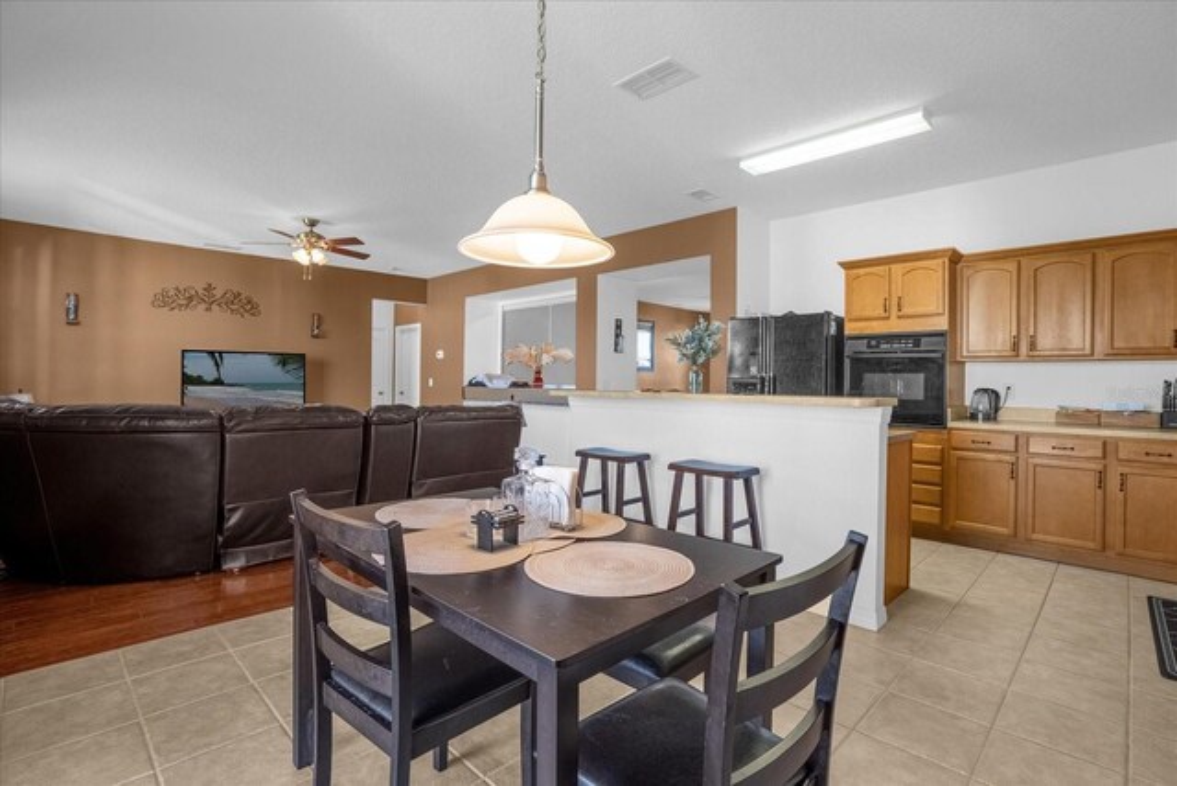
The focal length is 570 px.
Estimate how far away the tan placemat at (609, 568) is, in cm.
127.0
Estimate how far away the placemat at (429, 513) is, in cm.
173.7
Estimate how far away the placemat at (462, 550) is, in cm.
135.5
